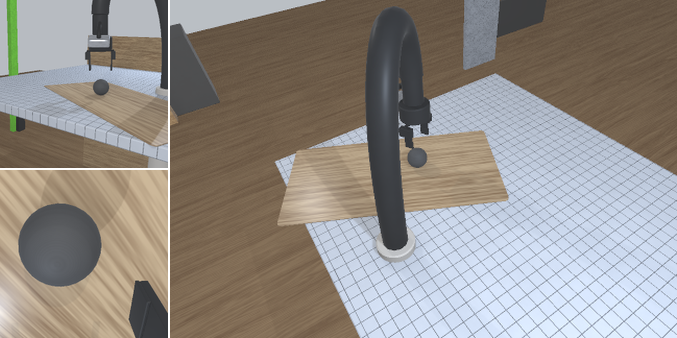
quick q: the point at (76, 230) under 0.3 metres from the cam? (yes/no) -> yes
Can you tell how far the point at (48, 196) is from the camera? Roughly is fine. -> ~0.17 metres
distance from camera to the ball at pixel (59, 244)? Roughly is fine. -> ~0.13 metres
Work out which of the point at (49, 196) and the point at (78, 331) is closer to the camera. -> the point at (49, 196)
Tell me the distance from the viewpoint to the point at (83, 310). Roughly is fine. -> ~0.22 metres
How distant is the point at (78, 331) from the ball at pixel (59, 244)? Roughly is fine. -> ~0.13 metres
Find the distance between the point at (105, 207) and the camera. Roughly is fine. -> ~0.18 metres
